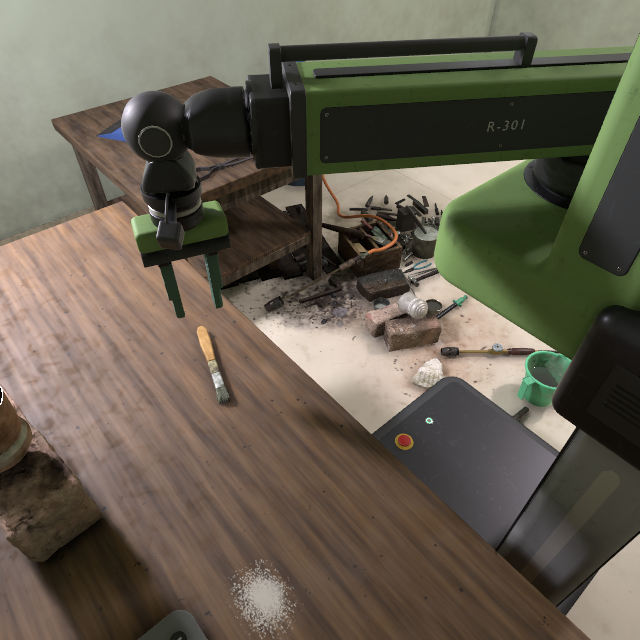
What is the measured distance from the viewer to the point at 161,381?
0.798m

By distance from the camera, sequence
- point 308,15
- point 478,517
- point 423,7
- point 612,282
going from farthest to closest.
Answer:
point 423,7 > point 308,15 > point 478,517 > point 612,282

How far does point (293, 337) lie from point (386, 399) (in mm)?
440

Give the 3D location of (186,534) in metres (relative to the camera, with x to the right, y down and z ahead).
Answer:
(-0.167, 0.268, 0.628)

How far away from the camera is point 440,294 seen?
210.6 cm

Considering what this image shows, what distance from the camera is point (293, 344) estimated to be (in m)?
1.904

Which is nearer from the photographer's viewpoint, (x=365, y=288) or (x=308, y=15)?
(x=365, y=288)

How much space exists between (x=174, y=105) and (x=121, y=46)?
195.1 cm

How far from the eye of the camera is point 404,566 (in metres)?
0.602

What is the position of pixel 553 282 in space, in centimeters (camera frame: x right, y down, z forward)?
(25.0, -4.0, 53.7)

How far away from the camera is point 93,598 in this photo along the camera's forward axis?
57.6 cm

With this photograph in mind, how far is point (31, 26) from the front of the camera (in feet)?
6.108

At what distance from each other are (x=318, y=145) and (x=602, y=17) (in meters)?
3.484

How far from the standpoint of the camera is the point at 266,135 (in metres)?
0.525

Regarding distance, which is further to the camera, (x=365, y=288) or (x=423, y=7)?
(x=423, y=7)

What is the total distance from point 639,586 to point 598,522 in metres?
0.917

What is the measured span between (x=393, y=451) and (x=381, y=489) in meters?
0.629

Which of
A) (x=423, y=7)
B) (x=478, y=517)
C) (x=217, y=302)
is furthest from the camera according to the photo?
(x=423, y=7)

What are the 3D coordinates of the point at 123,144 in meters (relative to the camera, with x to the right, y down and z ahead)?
(-0.672, -0.600, 1.718)

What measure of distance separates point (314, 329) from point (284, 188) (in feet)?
3.493

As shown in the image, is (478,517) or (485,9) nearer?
(478,517)

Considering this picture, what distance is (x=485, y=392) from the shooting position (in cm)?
174.8

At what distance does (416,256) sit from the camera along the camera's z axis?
2.279 metres
